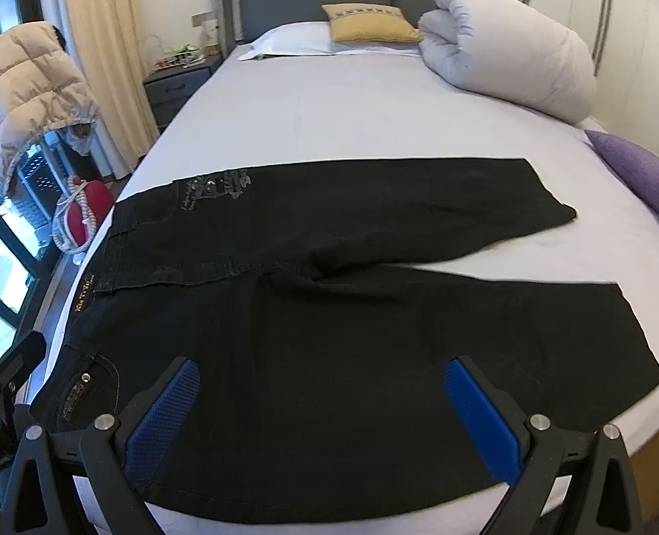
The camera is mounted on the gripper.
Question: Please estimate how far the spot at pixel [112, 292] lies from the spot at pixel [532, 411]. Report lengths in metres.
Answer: about 0.480 metres

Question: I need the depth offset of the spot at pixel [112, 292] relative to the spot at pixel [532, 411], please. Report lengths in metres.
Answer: about 0.069 metres

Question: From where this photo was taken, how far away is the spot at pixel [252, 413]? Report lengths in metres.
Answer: about 0.232 metres

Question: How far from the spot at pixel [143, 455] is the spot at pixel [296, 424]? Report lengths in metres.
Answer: about 0.184 metres

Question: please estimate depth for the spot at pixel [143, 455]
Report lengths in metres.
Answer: about 0.062 metres

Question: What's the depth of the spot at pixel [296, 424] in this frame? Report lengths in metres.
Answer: about 0.228 metres

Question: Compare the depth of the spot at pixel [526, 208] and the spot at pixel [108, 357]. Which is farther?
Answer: the spot at pixel [526, 208]

